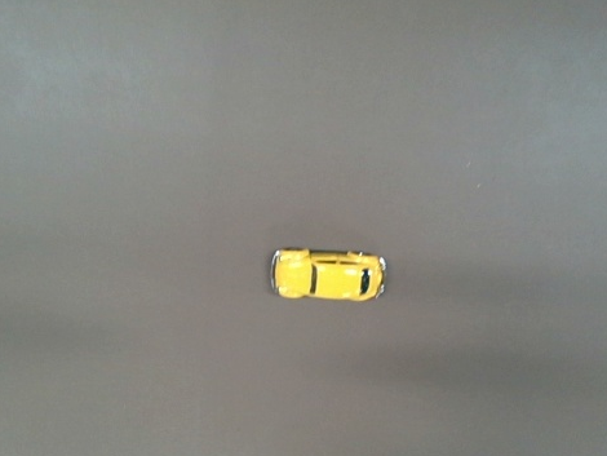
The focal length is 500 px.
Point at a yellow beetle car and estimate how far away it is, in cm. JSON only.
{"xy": [326, 274], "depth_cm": 47.4}
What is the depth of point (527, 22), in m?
0.446
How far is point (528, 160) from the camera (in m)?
0.479
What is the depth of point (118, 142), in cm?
47.6
